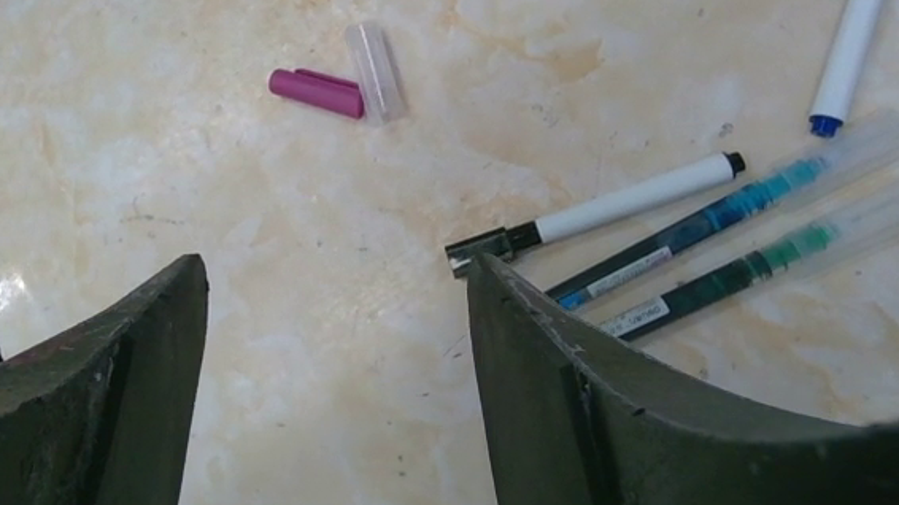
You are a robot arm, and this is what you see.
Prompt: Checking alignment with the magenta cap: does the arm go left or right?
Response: left

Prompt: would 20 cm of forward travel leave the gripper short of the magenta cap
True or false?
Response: false

